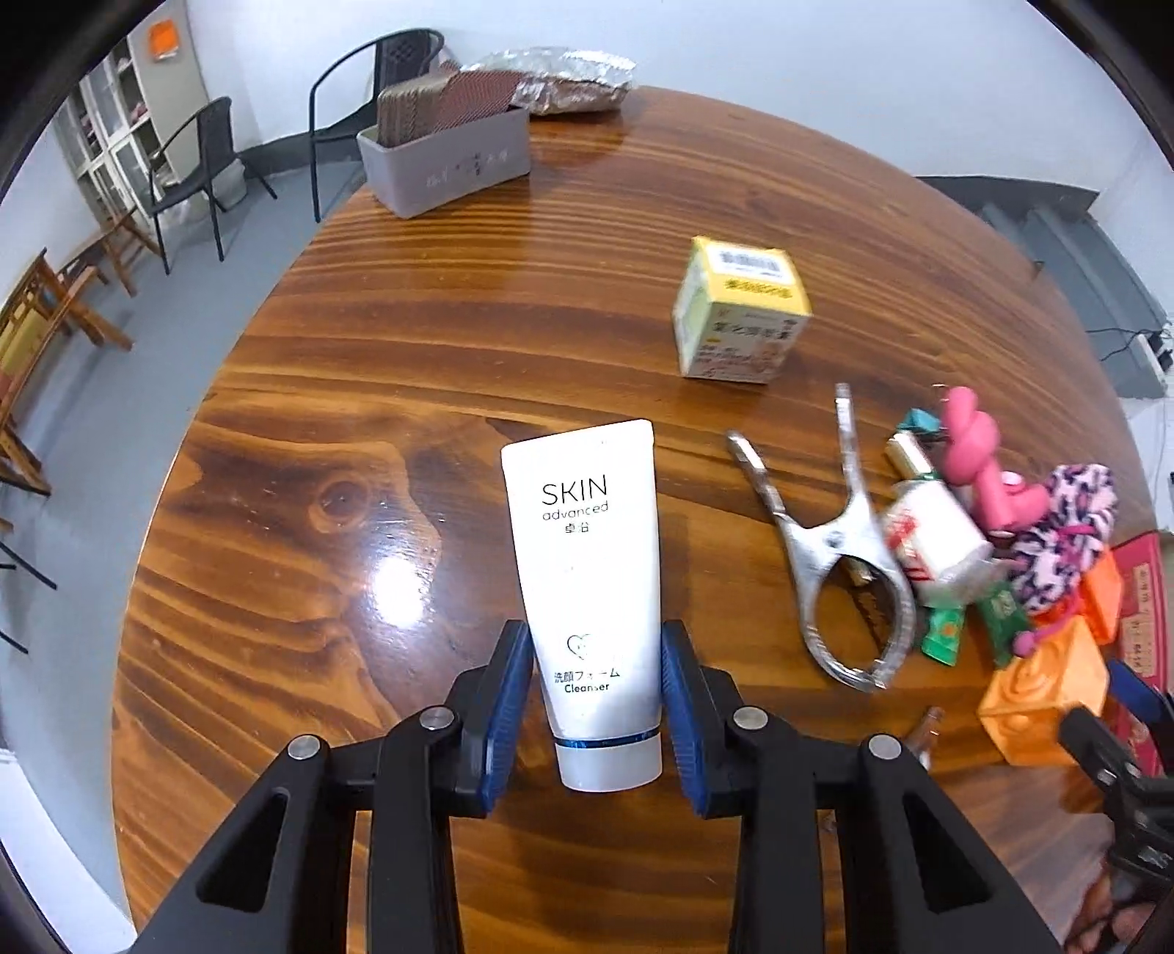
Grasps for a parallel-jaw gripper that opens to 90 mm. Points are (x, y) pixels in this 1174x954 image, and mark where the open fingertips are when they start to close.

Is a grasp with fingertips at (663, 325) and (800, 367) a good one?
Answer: Yes

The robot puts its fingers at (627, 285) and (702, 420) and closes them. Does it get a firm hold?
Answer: No

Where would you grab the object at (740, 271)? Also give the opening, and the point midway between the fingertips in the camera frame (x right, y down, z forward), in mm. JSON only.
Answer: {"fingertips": [[671, 260], [776, 405]], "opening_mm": 89, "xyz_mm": [52, -80, 171]}

